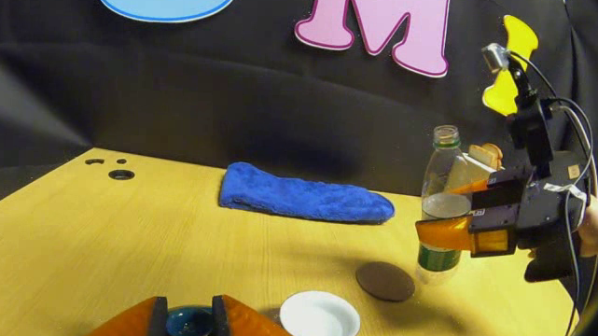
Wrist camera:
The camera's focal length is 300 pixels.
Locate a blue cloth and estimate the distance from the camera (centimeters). (304, 198), 59.6 cm
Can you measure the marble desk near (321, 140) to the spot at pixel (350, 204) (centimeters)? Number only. Marble desk not found.
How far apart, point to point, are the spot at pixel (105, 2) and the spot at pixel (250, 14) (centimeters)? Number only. 28.2
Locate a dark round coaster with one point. (384, 281)
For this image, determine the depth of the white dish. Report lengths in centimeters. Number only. 25.2
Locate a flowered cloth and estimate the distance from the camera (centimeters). No flowered cloth in view.
